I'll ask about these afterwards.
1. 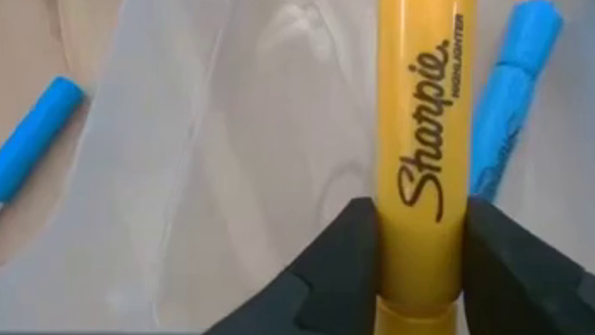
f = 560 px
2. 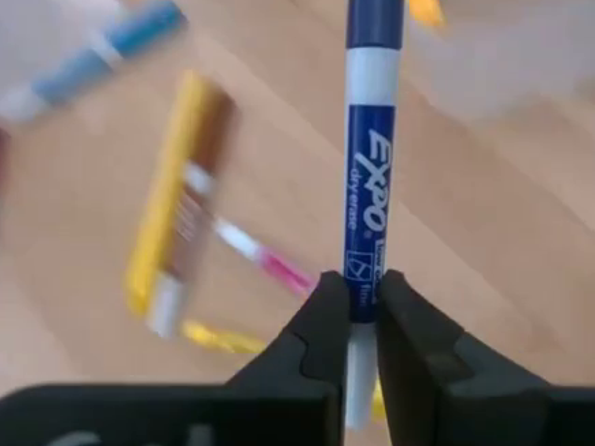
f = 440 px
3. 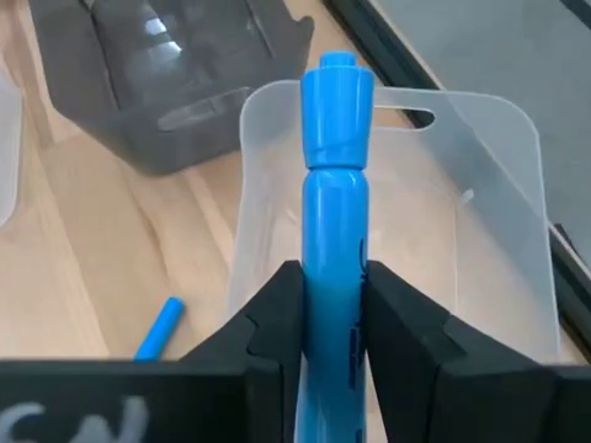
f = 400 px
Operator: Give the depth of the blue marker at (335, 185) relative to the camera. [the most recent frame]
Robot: Roughly 97 mm from the viewpoint.
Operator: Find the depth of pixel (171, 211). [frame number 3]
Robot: About 264 mm from the camera.
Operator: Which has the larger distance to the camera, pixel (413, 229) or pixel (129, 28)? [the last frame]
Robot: Pixel (129, 28) is the more distant one.
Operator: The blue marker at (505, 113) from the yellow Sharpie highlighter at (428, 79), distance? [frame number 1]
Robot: Around 93 mm.
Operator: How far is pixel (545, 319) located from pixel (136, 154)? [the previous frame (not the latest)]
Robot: ~238 mm
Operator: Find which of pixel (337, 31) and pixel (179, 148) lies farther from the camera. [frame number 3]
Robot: Pixel (337, 31) is farther.
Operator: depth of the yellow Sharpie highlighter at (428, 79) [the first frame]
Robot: Looks like 92 mm.
